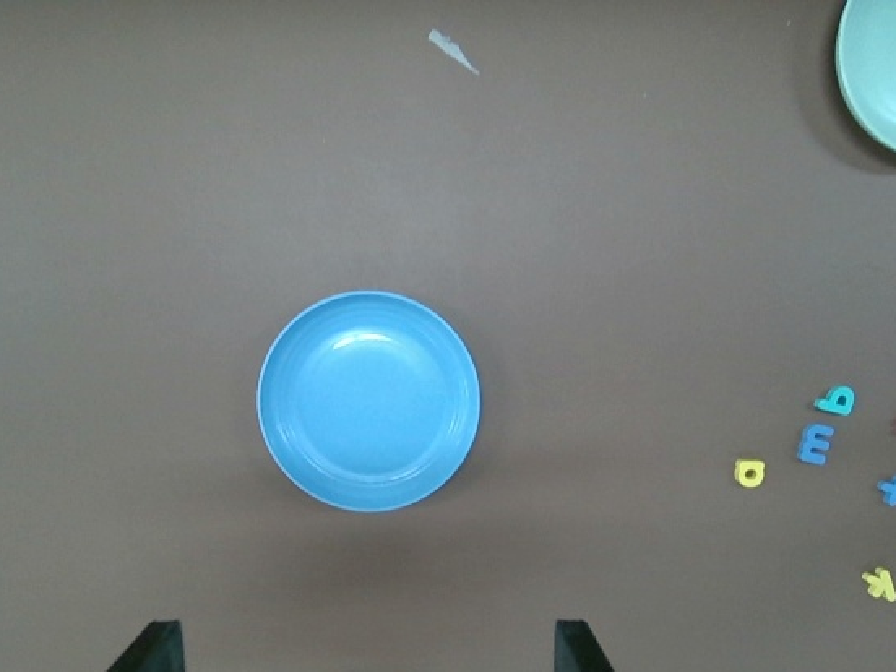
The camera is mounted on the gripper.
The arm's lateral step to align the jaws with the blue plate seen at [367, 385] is thirty millimetres to the left.
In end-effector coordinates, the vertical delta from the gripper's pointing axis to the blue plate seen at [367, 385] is thirty-six millimetres up.
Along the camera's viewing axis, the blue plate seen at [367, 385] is five hundred seventy-five millimetres out.
